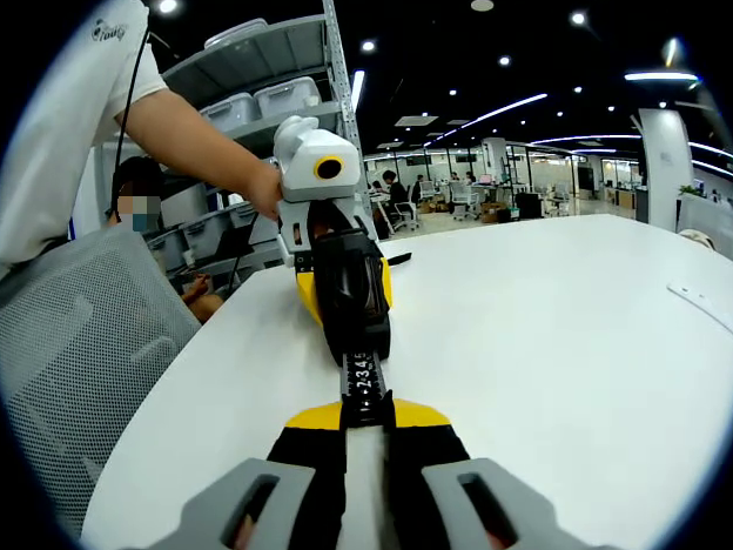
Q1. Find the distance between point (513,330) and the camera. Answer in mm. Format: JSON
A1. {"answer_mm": 163}

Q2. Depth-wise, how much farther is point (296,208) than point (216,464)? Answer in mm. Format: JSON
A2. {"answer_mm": 148}

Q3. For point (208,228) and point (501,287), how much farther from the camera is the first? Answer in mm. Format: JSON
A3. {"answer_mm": 906}

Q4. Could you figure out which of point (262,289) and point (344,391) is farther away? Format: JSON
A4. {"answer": "point (262,289)"}

